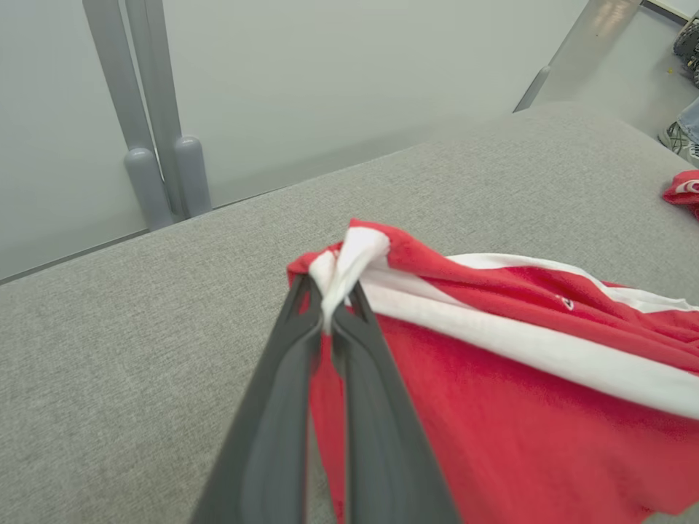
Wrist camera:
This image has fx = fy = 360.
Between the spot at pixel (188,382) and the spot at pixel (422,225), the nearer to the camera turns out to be the spot at pixel (188,382).
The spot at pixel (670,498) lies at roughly 20.8 centimetres from the camera.
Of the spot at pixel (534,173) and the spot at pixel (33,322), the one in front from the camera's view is the spot at pixel (33,322).
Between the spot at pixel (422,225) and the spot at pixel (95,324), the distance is 24.9 centimetres.
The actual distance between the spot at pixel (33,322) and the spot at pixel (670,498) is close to 37.9 centimetres.
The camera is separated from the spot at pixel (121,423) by 16.7 centimetres.
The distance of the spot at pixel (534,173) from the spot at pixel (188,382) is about 39.3 centimetres.
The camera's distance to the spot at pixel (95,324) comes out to 19.4 centimetres.
